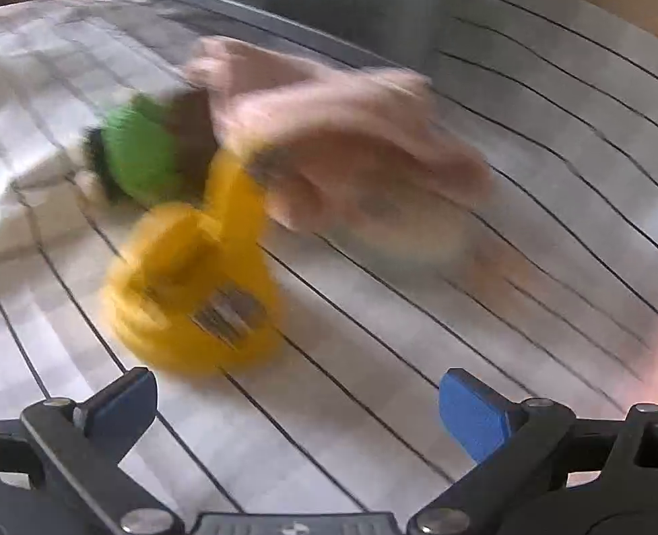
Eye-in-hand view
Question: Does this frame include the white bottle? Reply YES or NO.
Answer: NO

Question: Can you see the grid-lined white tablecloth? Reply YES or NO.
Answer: YES

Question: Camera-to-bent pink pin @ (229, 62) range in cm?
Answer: Not visible

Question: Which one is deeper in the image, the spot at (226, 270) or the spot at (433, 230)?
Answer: The spot at (433, 230)

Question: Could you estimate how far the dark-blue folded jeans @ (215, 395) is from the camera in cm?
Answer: Not in this picture

